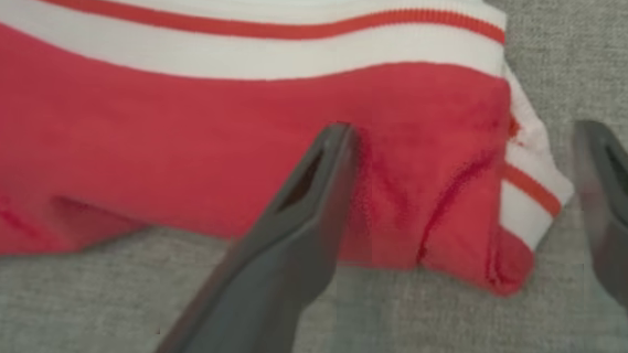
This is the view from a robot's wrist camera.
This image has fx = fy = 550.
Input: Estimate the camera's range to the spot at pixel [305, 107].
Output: 125mm.
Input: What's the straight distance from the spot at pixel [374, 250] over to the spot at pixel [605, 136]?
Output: 52mm.
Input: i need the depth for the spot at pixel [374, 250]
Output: 115mm.
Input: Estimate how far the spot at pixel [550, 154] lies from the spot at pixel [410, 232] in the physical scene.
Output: 33mm.
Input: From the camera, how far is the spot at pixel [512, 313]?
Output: 107mm.
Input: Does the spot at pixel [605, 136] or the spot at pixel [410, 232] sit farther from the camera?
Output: The spot at pixel [410, 232].
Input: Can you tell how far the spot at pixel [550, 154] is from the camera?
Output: 107mm.
